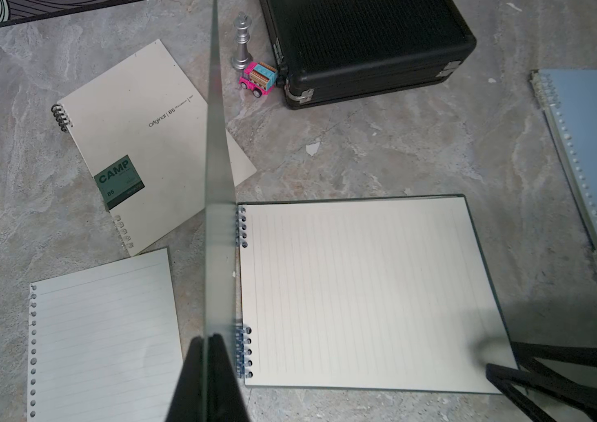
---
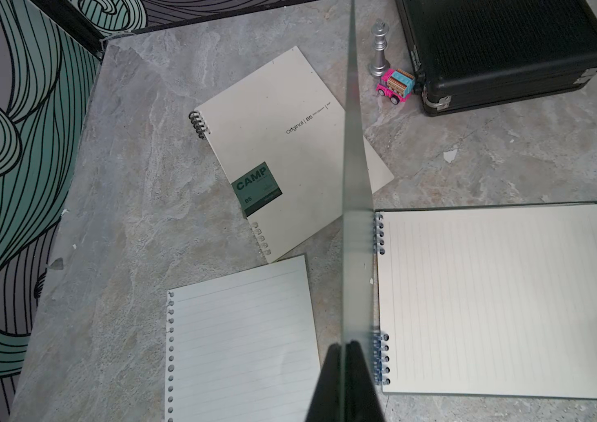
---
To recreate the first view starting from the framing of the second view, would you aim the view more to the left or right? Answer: right
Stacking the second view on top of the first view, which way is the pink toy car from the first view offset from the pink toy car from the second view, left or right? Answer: left
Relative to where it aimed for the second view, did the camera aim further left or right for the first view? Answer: right
